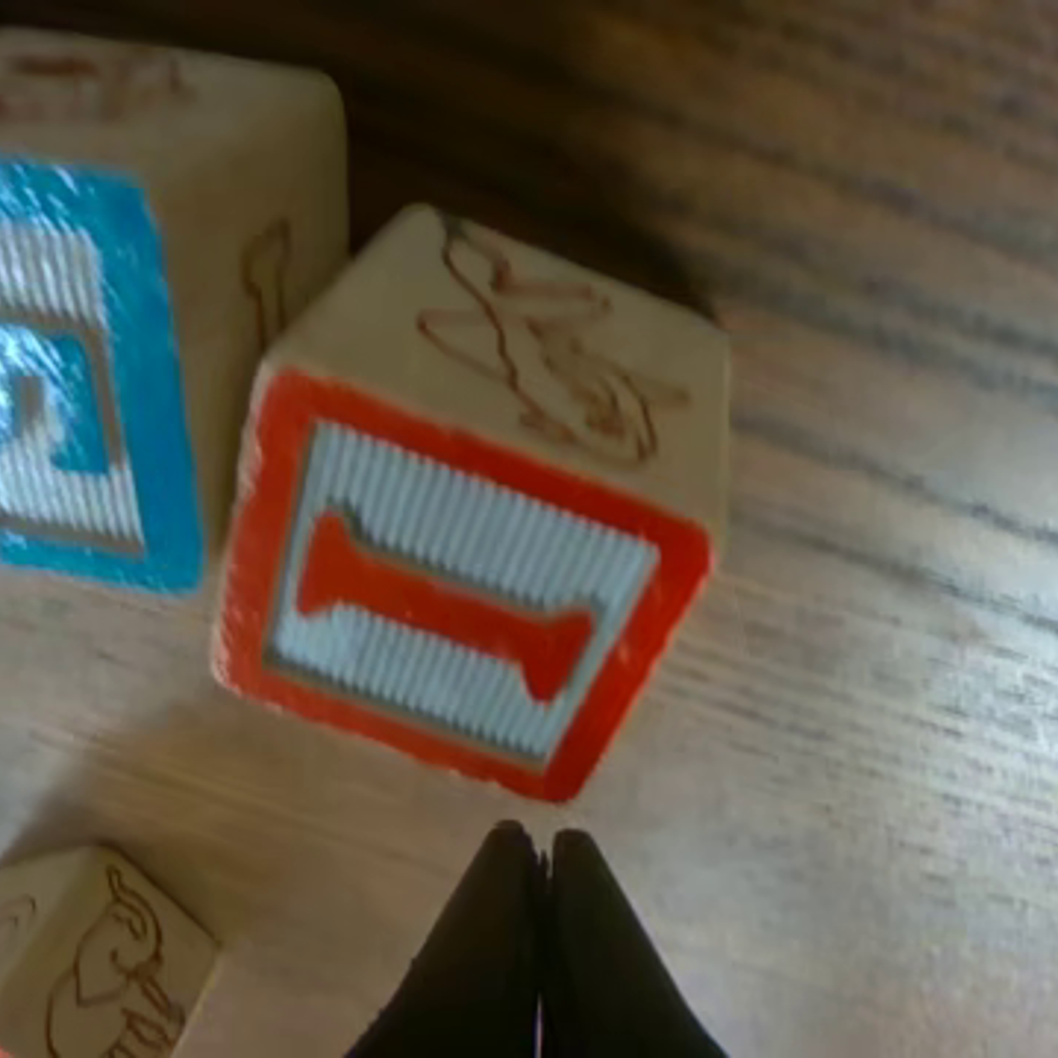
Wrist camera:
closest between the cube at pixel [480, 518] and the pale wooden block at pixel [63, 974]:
the cube
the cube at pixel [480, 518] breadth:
3 cm
